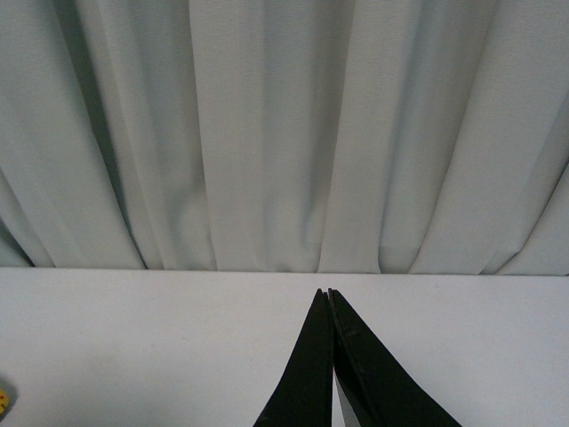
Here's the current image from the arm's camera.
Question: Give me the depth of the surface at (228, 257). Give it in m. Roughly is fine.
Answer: 0.48 meters.

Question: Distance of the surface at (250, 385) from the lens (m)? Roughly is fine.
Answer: 0.36 meters.

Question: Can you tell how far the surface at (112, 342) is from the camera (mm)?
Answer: 409 millimeters.

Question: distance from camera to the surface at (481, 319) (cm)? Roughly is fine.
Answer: 43 centimeters.

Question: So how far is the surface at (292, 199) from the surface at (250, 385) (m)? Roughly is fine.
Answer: 0.21 meters.

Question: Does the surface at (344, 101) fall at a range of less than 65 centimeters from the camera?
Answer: Yes.

